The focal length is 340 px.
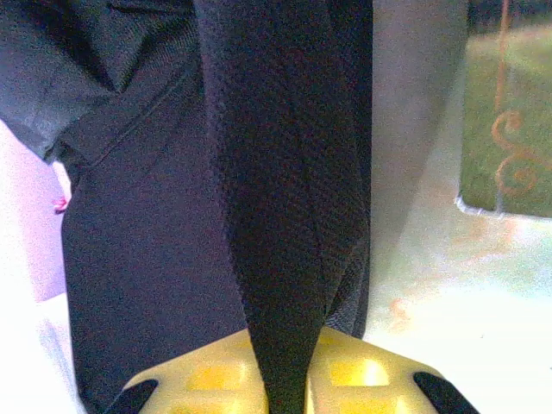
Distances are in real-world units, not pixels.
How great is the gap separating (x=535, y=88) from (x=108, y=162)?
0.209 m

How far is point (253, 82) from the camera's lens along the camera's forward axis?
0.063 meters

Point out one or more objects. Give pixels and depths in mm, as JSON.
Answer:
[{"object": "strap", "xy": [276, 172], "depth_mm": 66}]

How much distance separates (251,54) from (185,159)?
0.356ft

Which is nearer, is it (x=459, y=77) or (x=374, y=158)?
(x=459, y=77)

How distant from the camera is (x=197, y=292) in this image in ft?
0.597

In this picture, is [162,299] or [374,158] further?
[162,299]

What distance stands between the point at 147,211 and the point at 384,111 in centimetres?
14.3

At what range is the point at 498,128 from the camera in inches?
2.81

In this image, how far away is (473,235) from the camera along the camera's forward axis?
9.3 cm

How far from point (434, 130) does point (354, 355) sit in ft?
0.209

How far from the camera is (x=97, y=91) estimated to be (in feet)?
0.593

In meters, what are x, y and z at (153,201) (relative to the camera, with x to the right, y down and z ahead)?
(-0.069, -0.003, 0.185)

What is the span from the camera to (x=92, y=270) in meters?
0.245

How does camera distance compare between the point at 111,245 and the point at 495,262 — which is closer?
the point at 495,262

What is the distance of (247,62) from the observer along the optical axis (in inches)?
2.48

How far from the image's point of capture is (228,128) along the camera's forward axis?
0.063 meters

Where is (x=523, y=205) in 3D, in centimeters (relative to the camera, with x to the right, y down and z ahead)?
(5.2, 0.0, 7.1)
